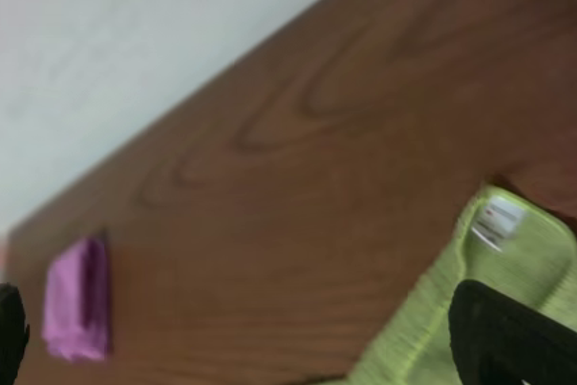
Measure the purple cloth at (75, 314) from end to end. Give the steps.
Actual span ≈ 15.5 cm
Edges: (75, 244), (75, 359)
Span in the image = 359 - 244 = 115 px
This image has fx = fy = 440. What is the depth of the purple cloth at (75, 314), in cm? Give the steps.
Distance from the camera = focal length × actual span / span in the image = 440 × 15.5 / 115 = 59.3 cm
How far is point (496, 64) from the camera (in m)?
0.308
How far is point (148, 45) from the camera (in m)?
0.522
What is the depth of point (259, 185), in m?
0.447
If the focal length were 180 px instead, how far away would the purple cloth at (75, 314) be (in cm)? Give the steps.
Distance from the camera = focal length × actual span / span in the image = 180 × 15.5 / 115 = 24.3 cm
